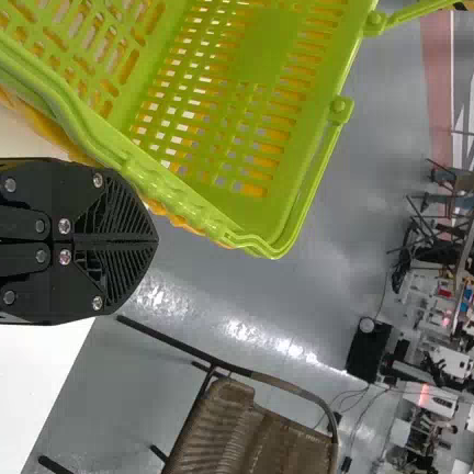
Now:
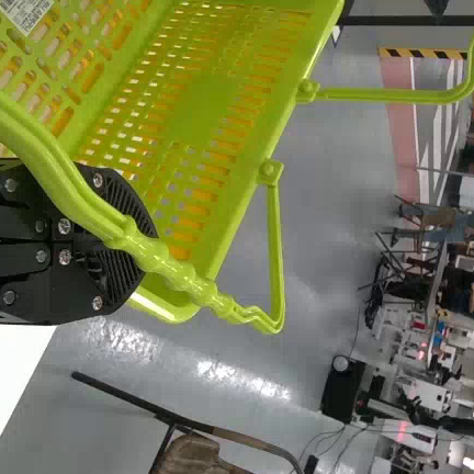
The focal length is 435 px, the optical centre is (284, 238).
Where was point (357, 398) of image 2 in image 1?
[382, 359]
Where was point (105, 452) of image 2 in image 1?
[147, 393]
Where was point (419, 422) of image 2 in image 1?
[443, 385]
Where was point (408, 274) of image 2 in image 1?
[438, 240]
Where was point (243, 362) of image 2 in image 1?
[273, 319]
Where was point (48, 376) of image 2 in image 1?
[99, 319]
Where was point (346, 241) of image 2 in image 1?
[376, 204]
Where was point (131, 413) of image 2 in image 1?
[170, 358]
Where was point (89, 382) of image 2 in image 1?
[133, 325]
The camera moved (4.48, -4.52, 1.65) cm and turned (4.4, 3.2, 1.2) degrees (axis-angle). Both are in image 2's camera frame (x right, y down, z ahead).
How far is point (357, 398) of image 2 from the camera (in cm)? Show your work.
Same point in image 1: (382, 359)
Lens distortion: small
Without the rotation = (382, 359) rotated by (-4.4, -3.2, -1.2) degrees = (362, 392)
Parallax in y = 392 − 398 = -6 px, too small to triangulate
Depth ≈ 408.2 cm
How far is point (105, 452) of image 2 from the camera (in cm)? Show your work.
Same point in image 1: (147, 393)
Lens distortion: small
Without the rotation = (147, 393) rotated by (-4.4, -3.2, -1.2) degrees = (119, 439)
Parallax in x = 119 − 105 = 14 px
Pixels from centre = 119 − 284 = -165 px
Depth = (focal length × move right − pixels from centre × move ahead) / parallax = (435 × 4.48 − (-165) × 1.65) / 14 = (1948.8 − (-272.25)) / 14 = 2221.05 / 14 = 158.6 cm
